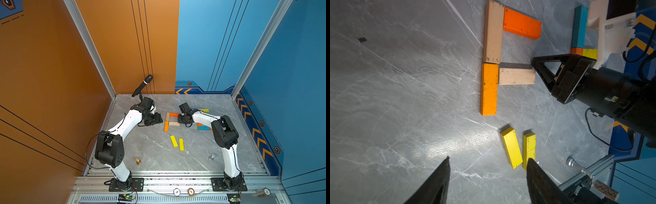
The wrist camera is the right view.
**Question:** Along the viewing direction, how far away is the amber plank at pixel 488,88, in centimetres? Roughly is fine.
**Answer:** 20 centimetres.

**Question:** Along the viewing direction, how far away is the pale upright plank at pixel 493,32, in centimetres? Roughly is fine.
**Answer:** 19 centimetres.

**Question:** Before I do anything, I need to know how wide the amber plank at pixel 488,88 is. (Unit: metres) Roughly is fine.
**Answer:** Somewhere near 0.03 metres.

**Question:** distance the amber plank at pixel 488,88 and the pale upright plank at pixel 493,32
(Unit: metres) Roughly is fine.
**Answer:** The distance is about 0.09 metres.

